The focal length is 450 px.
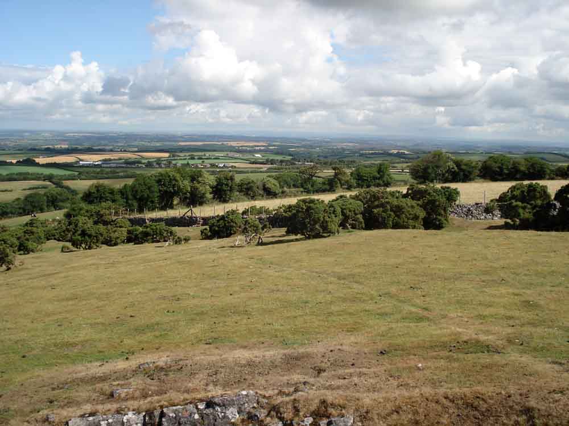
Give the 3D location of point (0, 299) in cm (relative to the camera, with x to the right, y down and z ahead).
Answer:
(-2370, 719, 3769)

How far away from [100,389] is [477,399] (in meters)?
15.2

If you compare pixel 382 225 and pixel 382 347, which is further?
pixel 382 225

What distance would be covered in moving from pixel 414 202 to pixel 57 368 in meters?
52.9

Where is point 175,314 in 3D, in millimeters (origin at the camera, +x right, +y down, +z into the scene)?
(-7279, 6785, 30188)

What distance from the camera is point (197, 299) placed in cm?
3341

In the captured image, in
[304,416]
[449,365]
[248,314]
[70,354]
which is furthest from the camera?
[248,314]

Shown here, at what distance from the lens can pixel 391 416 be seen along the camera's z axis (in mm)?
16219

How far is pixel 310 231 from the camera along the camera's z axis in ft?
187

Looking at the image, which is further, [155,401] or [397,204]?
[397,204]

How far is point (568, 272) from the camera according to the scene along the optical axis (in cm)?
3344

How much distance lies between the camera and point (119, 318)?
1192 inches

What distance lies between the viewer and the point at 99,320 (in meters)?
30.0

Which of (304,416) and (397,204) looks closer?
(304,416)

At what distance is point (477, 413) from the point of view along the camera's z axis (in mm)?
16047

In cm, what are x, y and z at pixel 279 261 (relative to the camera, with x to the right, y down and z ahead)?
(-54, 482, 4475)

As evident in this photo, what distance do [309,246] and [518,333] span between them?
29312mm

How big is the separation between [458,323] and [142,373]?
16.8 metres

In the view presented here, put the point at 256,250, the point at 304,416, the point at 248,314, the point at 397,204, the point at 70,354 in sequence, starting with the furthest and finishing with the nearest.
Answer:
1. the point at 397,204
2. the point at 256,250
3. the point at 248,314
4. the point at 70,354
5. the point at 304,416

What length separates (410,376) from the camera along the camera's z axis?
18688mm

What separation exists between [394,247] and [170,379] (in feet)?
102

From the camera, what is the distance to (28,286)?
136 ft

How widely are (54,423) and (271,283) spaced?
2109cm
